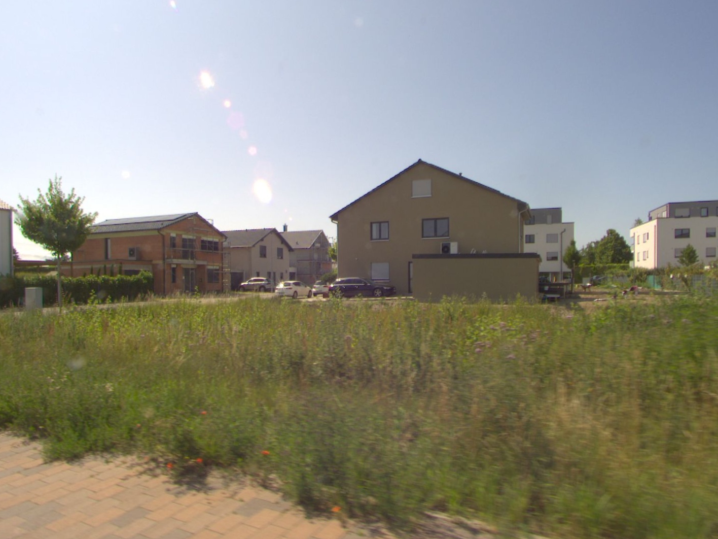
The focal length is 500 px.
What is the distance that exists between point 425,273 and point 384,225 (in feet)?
37.1

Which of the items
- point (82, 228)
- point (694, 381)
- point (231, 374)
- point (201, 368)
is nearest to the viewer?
point (694, 381)

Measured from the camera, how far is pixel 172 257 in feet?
149

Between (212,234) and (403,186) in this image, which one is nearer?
(403,186)

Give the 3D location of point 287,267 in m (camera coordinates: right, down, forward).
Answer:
(-9.68, -0.19, 67.15)

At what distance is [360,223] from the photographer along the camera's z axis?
37.4 meters

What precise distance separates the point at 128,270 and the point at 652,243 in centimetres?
7757

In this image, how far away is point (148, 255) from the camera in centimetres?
4492

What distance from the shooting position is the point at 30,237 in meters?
22.2

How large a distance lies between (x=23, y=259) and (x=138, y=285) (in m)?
7.73

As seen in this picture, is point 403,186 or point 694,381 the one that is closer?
point 694,381

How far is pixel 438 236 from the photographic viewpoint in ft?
116

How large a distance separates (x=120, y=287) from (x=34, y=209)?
14677mm

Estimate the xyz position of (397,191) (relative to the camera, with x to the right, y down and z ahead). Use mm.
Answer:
(2728, -5421, 36378)

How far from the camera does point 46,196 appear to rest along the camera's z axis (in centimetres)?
2205

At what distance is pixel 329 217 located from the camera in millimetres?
37952

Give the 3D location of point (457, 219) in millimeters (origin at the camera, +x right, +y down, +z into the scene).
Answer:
(6731, -3271, 34798)

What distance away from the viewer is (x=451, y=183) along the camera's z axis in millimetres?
35030

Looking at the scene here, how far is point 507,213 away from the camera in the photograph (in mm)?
33663

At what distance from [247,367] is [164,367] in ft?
4.32

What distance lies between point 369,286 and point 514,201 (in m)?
10.9

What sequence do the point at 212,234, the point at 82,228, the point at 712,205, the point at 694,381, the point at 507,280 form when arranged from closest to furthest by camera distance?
the point at 694,381 < the point at 82,228 < the point at 507,280 < the point at 212,234 < the point at 712,205

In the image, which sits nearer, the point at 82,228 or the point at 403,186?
the point at 82,228
